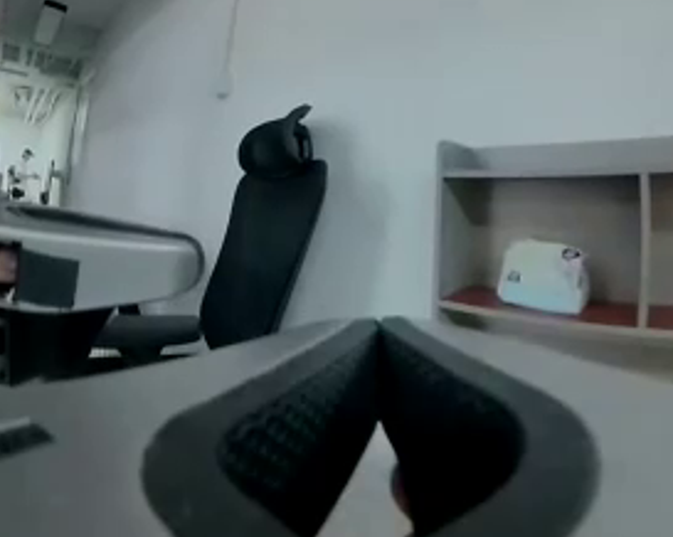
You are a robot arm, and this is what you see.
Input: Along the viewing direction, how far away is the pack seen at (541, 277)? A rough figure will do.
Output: 522mm.
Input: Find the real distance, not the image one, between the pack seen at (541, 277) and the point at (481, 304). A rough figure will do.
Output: 100mm.
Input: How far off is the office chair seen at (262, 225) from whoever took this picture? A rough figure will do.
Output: 898mm.
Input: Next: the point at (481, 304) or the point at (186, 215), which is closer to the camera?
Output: The point at (481, 304).
